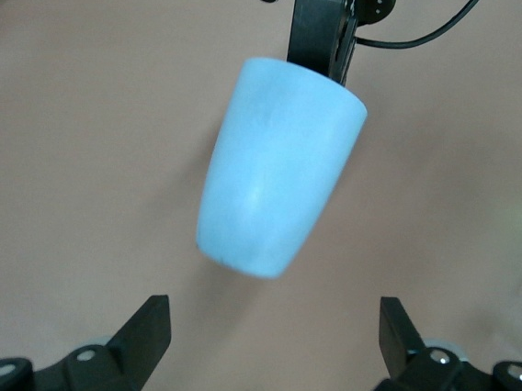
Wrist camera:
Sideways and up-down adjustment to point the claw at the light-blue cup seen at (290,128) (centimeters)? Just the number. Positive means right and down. +0.7, -9.0
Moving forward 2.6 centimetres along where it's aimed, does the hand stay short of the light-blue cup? yep
